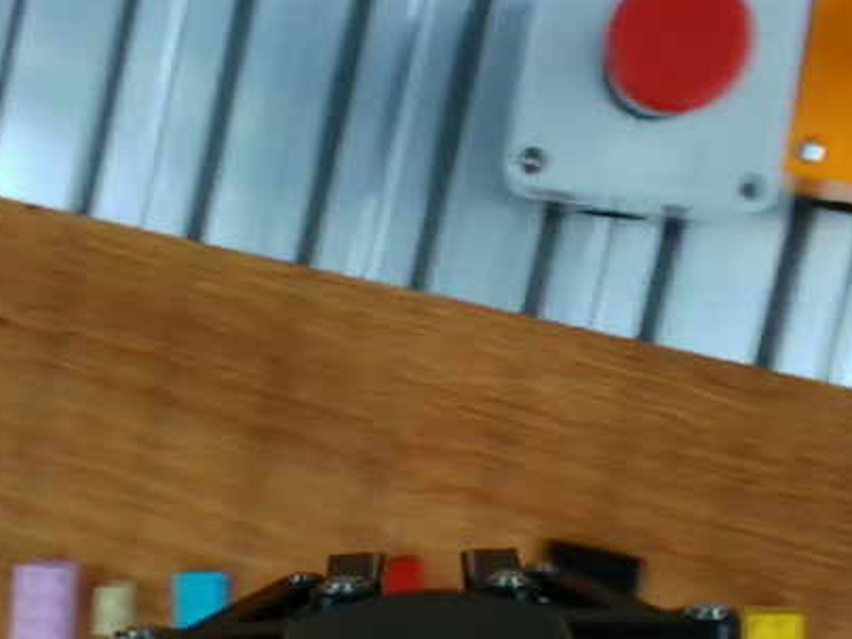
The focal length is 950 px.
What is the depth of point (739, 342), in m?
0.322
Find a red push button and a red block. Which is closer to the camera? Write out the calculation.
Red push button: pixel (675, 36), depth: about 22.4 cm
Red block: pixel (405, 572), depth: about 32.1 cm
Comparison: 22.4 < 32.1
Answer: red push button
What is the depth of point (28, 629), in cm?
32.5
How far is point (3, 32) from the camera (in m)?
0.335
